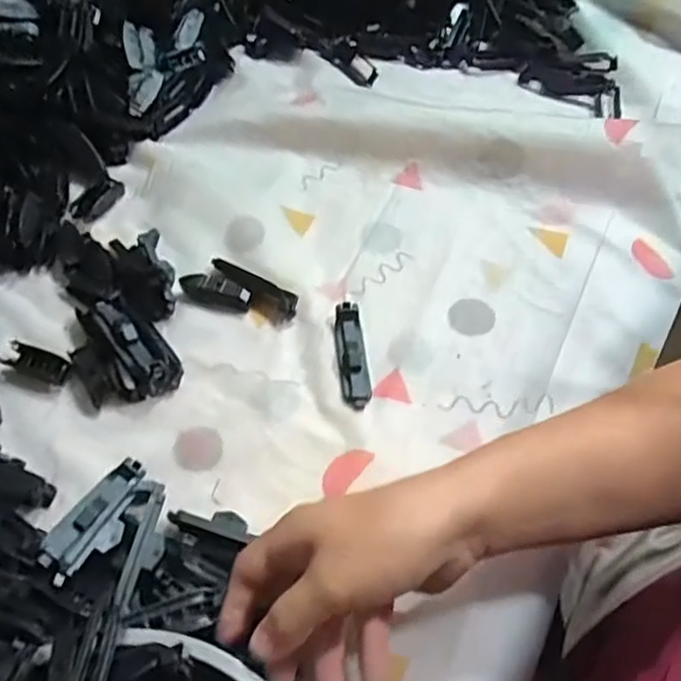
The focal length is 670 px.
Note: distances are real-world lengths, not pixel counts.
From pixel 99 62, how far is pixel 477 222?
0.351 m

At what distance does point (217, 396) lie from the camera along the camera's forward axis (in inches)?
17.39

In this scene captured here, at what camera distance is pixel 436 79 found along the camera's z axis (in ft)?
1.948

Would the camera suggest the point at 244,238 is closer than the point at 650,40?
Yes

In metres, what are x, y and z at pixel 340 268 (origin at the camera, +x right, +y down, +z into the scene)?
(0.000, -0.053, 0.495)

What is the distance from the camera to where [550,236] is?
498mm

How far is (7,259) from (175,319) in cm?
14.5

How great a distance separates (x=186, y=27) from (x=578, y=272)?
1.374ft

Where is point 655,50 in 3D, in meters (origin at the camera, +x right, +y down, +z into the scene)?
(0.274, -0.253, 0.585)

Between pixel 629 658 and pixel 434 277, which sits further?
pixel 434 277

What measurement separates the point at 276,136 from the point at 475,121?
0.162 metres

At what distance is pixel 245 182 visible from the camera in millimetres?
539

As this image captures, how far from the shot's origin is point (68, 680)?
11.17 inches

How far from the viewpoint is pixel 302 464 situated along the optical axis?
1.347 ft

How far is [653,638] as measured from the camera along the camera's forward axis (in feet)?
1.239

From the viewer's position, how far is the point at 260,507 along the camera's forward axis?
1.286 ft

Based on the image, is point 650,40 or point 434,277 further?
point 650,40

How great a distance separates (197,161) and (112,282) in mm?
135

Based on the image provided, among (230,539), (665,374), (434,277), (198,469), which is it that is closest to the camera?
(665,374)

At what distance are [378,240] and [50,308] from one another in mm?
244

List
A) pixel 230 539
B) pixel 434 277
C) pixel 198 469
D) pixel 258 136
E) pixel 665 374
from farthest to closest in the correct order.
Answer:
pixel 258 136 → pixel 434 277 → pixel 198 469 → pixel 230 539 → pixel 665 374

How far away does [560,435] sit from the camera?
0.317 meters

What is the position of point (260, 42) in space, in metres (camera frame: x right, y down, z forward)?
(-0.074, -0.275, 0.626)
